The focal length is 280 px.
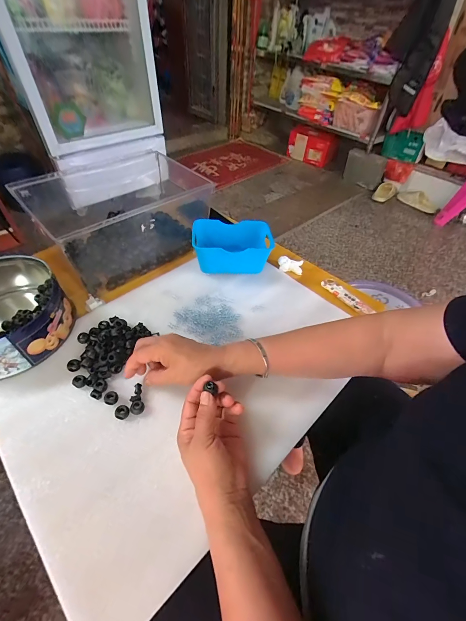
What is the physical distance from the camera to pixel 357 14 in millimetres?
1472

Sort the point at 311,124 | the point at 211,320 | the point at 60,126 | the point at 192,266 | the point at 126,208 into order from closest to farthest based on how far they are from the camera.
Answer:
1. the point at 211,320
2. the point at 192,266
3. the point at 60,126
4. the point at 126,208
5. the point at 311,124

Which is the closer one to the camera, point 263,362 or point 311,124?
point 263,362

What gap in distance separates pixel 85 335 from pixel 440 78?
2325 millimetres

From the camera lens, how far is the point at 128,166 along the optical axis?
1.501m

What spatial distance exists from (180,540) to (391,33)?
291.6cm

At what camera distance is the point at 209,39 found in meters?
2.096

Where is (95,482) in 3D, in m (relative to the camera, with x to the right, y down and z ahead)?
(-0.153, 0.192, 0.314)

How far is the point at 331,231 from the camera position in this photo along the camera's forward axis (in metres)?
1.583

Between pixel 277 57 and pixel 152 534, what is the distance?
8.205ft

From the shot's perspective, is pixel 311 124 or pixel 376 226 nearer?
pixel 376 226

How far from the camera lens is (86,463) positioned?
329mm

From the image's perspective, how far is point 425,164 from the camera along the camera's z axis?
5.809ft

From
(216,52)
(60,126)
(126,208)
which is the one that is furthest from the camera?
(216,52)

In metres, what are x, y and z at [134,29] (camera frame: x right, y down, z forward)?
(-0.440, -1.262, 1.259)

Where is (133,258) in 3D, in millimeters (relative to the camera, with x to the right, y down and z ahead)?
(-199, -104, 564)

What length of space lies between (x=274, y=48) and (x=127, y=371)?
237.3 cm

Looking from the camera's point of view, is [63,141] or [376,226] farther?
[376,226]

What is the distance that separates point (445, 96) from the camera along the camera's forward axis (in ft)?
5.052

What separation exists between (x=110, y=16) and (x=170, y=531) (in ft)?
6.045

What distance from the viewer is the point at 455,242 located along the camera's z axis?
5.340 ft

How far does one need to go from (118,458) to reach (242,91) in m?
2.616

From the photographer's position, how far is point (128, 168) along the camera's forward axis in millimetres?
1509
